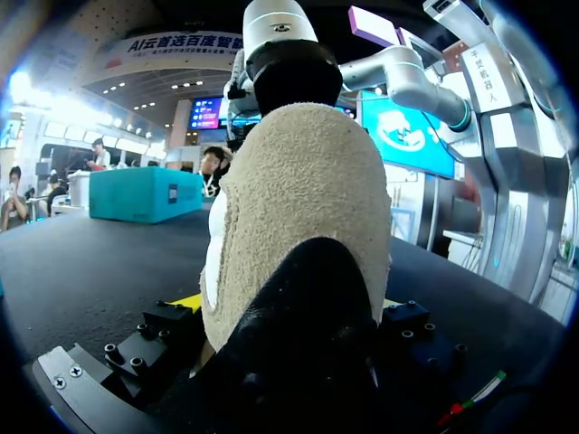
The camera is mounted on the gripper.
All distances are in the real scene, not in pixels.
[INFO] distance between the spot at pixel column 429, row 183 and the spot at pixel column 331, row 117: 2108mm
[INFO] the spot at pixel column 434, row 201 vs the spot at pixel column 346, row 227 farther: the spot at pixel column 434, row 201
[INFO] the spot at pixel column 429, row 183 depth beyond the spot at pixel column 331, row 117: 1493mm
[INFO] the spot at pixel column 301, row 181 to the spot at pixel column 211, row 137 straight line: 7102mm
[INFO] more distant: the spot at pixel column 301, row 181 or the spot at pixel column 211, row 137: the spot at pixel column 211, row 137
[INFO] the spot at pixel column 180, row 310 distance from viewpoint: 79mm
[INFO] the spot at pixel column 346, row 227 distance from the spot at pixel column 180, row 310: 88mm
